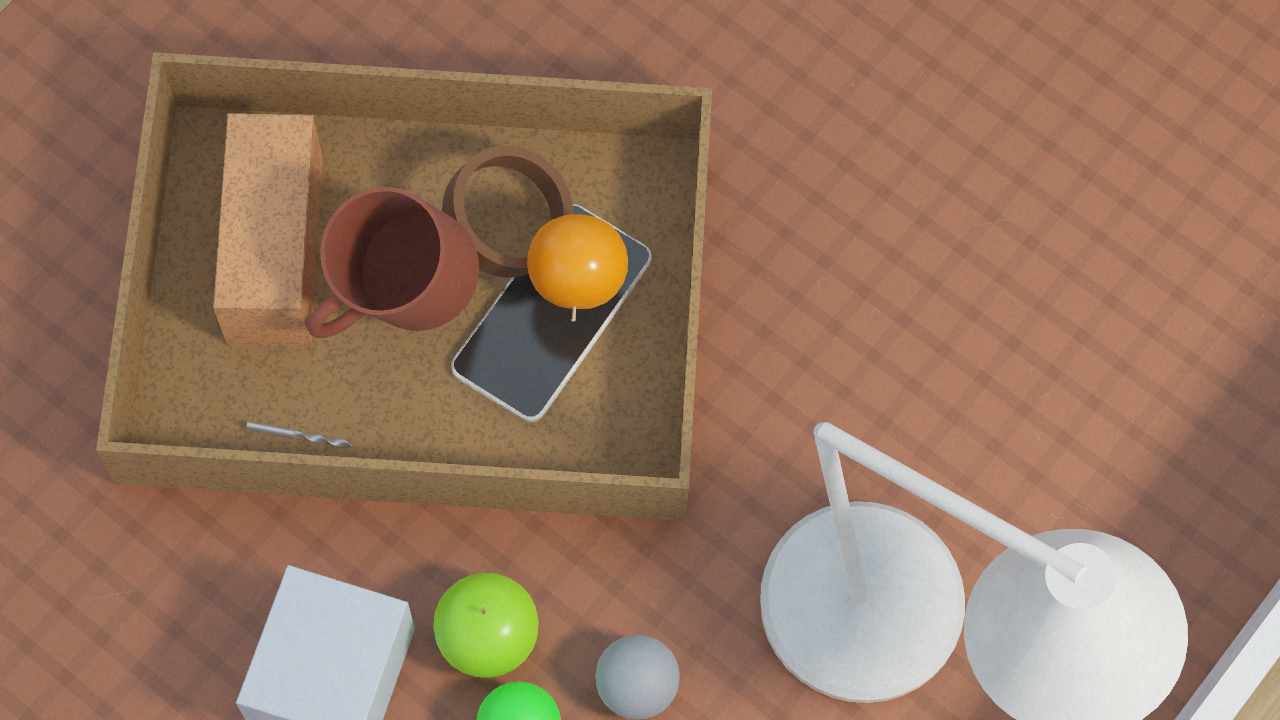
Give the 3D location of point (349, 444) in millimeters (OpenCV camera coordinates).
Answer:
(-204, 59, 1816)

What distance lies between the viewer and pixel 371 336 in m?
1.852

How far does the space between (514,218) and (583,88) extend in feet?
0.368

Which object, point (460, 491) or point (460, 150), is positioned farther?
point (460, 150)

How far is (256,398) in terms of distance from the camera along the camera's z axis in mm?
1834

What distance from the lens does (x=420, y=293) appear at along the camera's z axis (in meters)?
1.811

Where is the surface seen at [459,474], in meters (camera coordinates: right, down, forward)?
(-0.122, 0.077, 1.742)

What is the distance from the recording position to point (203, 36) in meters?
1.936

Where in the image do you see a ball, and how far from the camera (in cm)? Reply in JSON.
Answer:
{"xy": [637, 677], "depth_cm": 171.4}

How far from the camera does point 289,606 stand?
5.607 feet

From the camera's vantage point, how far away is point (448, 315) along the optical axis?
5.886 feet

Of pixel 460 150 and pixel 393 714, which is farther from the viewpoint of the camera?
pixel 460 150

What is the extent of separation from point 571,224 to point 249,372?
0.847ft

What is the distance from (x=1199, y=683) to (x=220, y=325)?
72.2 cm

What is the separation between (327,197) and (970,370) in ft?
1.585

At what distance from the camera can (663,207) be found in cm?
189.1

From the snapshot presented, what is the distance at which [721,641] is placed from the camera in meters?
1.781
